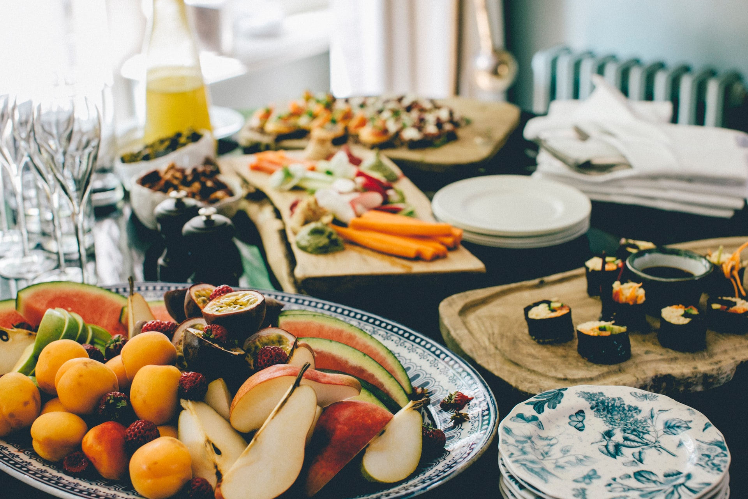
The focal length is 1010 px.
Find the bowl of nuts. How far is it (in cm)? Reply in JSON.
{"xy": [187, 182], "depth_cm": 117.4}
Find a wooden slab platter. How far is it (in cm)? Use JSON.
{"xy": [455, 151], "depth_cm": 142.5}
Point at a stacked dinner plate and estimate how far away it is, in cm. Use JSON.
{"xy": [513, 211], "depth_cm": 120.7}
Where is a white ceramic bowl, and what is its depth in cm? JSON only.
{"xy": [155, 197], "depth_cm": 113.8}
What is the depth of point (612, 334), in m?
0.91
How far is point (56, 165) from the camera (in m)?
1.00
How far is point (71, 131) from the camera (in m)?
1.01
